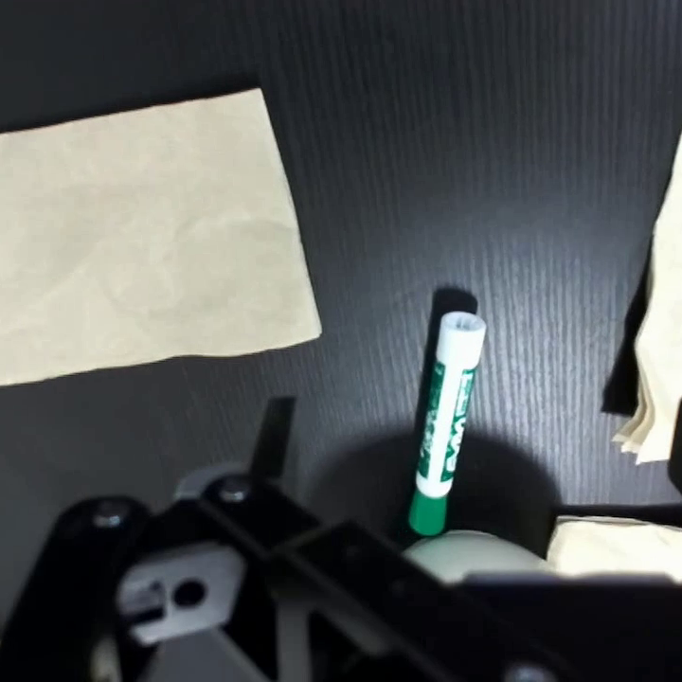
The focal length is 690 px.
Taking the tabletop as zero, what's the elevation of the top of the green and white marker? It reaches 2.0cm.
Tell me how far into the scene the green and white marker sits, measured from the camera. 27.5cm from the camera.
